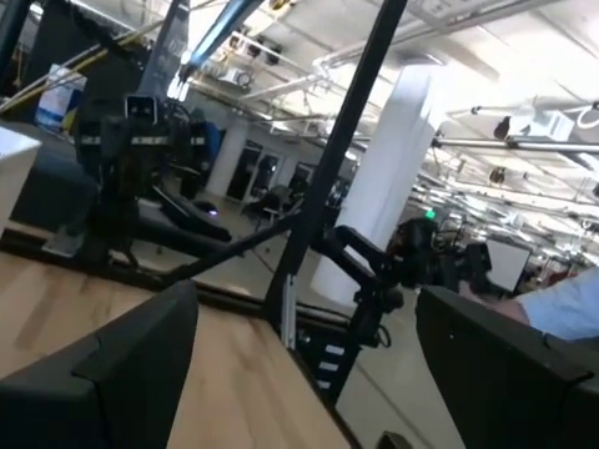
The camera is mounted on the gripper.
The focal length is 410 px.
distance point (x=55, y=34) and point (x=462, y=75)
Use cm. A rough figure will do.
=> 334 centimetres
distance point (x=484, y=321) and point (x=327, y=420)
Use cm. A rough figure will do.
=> 46 centimetres
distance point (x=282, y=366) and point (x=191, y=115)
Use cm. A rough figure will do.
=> 40 centimetres
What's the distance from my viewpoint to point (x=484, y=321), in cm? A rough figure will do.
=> 8 centimetres
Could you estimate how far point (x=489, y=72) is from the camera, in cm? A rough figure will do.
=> 352 centimetres
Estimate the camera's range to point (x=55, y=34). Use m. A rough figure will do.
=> 1.13 metres
